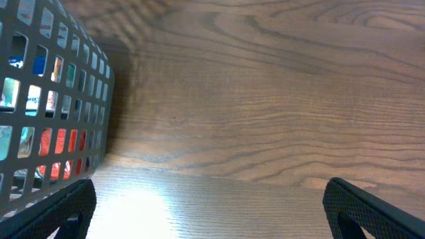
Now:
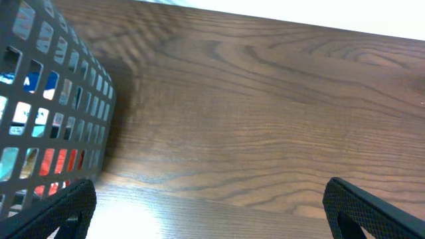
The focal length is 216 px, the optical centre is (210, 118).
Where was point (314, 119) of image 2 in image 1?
[320, 90]
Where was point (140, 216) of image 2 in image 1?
[147, 194]
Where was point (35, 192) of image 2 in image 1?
[36, 173]
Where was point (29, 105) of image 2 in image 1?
[18, 82]
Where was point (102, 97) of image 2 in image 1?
[99, 77]
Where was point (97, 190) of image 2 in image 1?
[103, 171]
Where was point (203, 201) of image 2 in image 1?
[209, 177]
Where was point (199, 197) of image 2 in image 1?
[205, 174]
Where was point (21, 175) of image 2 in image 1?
[19, 155]
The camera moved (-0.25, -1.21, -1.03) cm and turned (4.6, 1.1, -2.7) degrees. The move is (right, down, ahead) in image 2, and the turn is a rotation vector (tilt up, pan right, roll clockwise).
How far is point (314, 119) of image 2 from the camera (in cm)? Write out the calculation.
Same point in image 1: (320, 90)
Lens distortion: small
With the camera's turn undone = (320, 90) rotated by (-4.6, -1.1, 2.7) degrees = (315, 113)
Shift in y = 113 - 119 = -6 px, too small to triangulate
Estimated depth ≈ 38.4 cm
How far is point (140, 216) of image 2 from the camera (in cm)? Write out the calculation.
Same point in image 1: (147, 194)
Lens distortion: small
With the camera's turn undone = (147, 194) rotated by (-4.6, -1.1, 2.7) degrees = (136, 211)
Shift in y = 211 - 216 = -5 px, too small to triangulate
Estimated depth ≈ 35.5 cm
